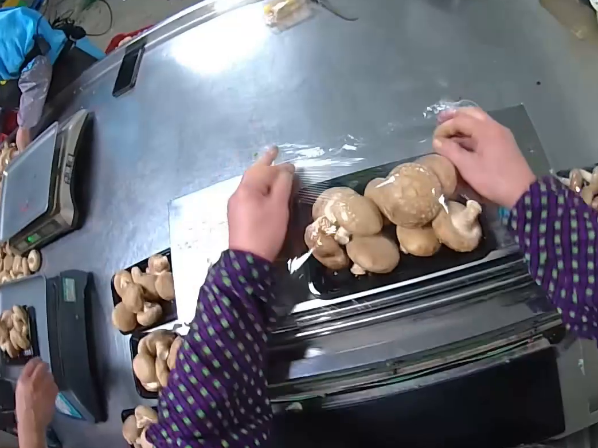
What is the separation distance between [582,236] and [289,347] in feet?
1.047

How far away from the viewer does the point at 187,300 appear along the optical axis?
0.420 meters

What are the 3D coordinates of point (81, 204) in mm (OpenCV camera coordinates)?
(-560, -52, 770)

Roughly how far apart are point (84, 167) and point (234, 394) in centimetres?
76.1

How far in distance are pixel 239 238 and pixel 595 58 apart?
31.74 inches

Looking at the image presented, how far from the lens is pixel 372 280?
34.9 centimetres

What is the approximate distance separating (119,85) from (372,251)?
2.919 feet

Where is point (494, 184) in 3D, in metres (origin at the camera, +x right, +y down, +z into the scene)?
(0.185, -0.040, 0.300)

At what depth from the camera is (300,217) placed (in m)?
0.385

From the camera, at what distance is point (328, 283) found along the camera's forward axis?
364mm

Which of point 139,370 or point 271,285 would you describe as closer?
point 271,285

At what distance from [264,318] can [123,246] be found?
50.9 cm

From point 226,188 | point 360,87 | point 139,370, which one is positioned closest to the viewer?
point 226,188

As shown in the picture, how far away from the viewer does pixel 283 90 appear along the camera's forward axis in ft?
2.219

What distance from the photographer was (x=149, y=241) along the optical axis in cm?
67.9

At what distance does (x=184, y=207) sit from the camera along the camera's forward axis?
0.465 meters

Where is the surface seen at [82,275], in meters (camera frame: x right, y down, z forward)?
(-0.520, 0.114, 0.713)

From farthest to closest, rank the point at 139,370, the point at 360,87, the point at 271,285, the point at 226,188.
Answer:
the point at 360,87, the point at 139,370, the point at 226,188, the point at 271,285

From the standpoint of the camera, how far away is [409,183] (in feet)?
1.019

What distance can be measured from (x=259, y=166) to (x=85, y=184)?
65.7cm

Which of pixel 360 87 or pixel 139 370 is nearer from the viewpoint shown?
pixel 139 370

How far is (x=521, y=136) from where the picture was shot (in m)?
0.351
